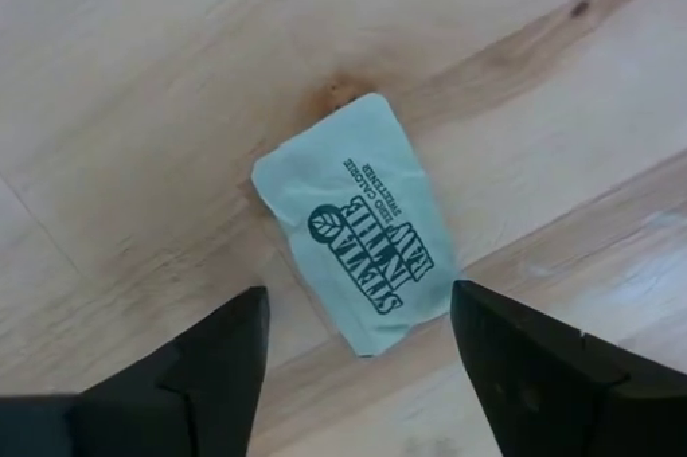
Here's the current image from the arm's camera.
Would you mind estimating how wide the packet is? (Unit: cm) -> I'd estimate 3.3cm.
